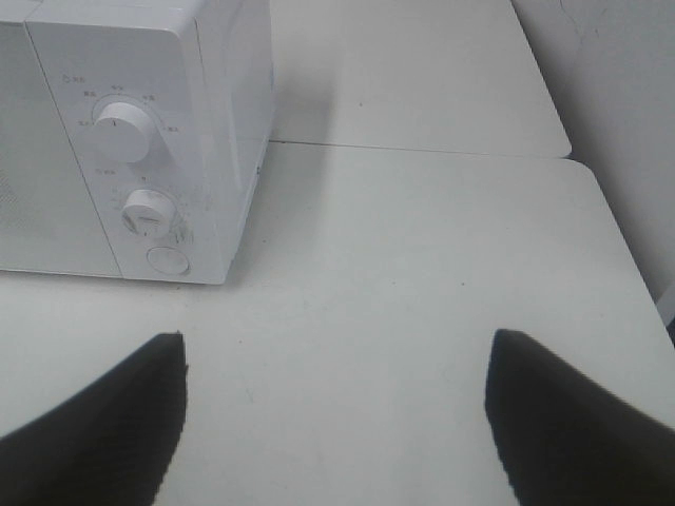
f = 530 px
grip width for the round button at column 167, row 260: 0.036 meters.
